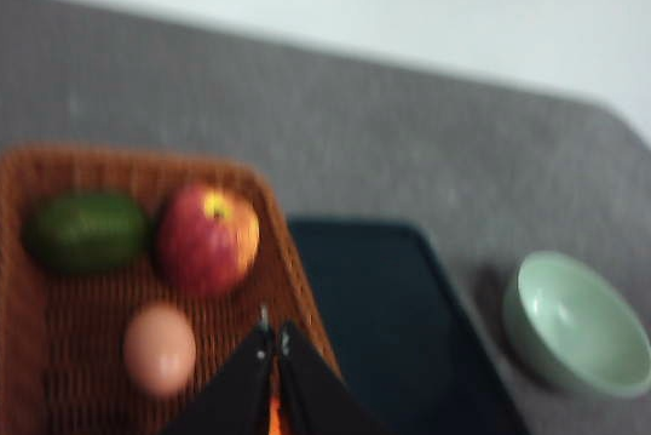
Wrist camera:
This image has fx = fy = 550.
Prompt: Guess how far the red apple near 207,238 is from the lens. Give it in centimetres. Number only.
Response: 35.7

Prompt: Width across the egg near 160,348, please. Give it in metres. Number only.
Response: 0.042

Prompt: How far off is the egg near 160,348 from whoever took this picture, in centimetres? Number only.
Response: 32.0

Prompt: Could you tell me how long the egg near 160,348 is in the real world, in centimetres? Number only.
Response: 6.2

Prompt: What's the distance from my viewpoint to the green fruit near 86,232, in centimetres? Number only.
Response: 34.4

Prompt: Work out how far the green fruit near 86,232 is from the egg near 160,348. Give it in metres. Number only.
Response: 0.087

